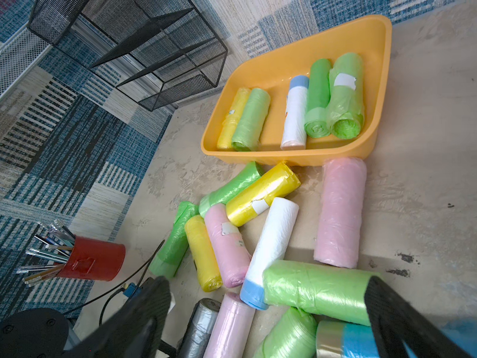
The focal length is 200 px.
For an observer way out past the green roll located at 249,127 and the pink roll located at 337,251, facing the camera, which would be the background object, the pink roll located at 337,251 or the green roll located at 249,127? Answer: the pink roll
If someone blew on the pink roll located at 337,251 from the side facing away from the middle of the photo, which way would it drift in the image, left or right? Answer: left
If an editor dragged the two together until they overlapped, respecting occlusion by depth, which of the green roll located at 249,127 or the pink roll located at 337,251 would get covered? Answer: the green roll
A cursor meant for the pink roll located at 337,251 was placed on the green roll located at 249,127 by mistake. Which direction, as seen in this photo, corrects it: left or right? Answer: right
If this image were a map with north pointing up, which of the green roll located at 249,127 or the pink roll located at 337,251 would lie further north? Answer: the green roll
